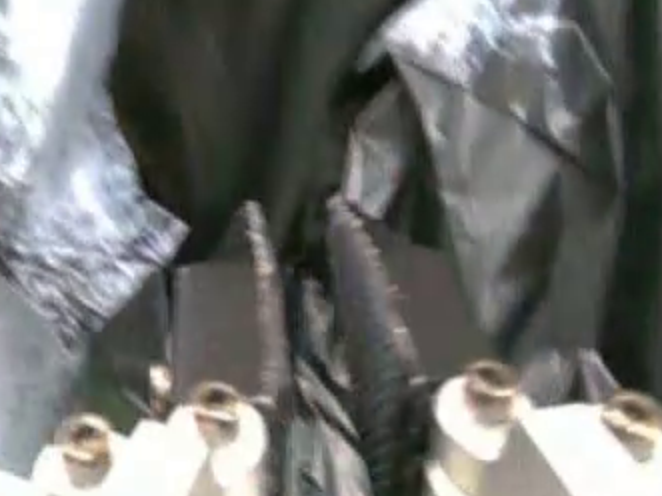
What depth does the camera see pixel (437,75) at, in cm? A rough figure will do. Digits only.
19

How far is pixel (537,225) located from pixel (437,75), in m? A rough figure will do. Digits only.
0.04

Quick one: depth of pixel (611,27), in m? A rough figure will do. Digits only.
0.19

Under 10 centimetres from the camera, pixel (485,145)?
Nope.

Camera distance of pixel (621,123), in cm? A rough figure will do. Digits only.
19

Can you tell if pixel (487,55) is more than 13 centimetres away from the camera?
Yep.

